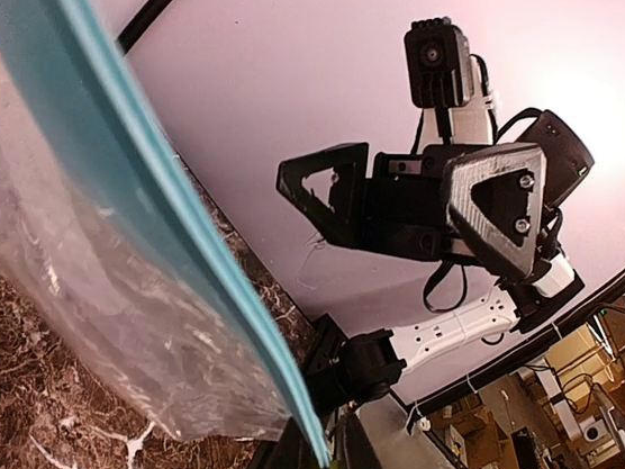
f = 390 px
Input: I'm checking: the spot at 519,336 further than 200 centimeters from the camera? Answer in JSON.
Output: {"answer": false}
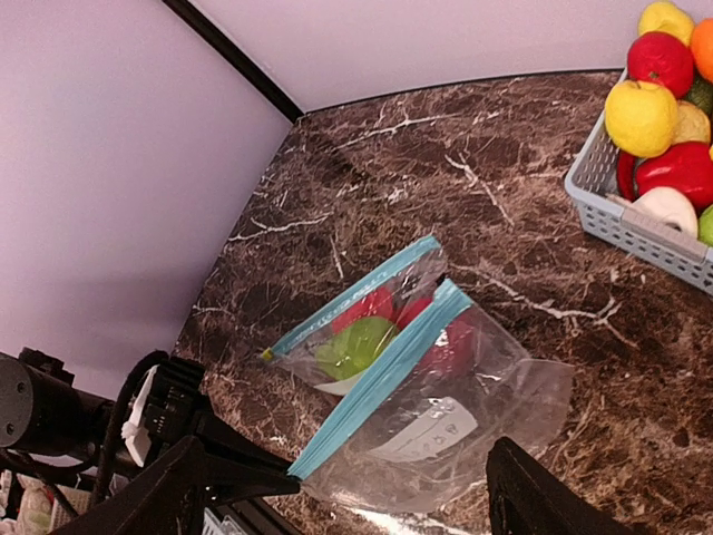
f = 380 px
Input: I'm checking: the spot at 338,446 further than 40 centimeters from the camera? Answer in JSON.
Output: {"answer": false}
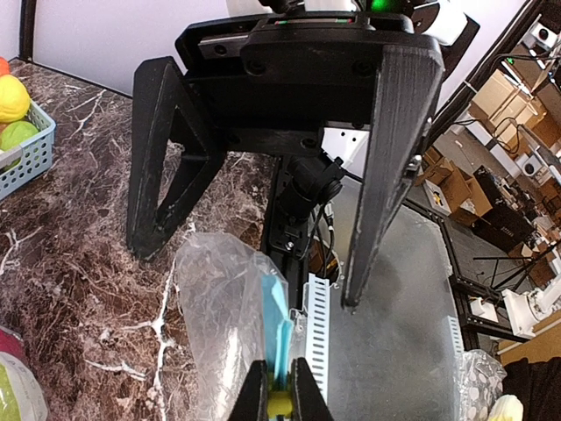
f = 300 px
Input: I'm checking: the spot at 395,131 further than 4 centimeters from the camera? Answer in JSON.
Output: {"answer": true}
